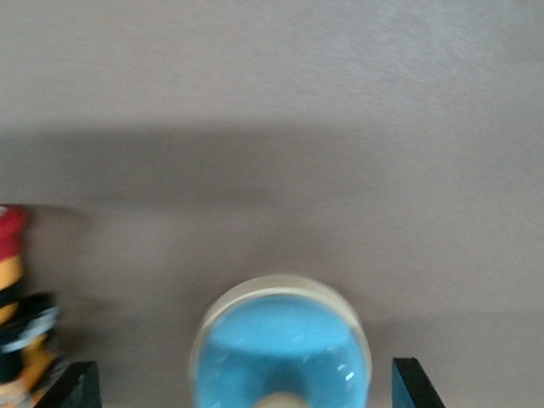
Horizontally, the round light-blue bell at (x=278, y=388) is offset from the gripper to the right.
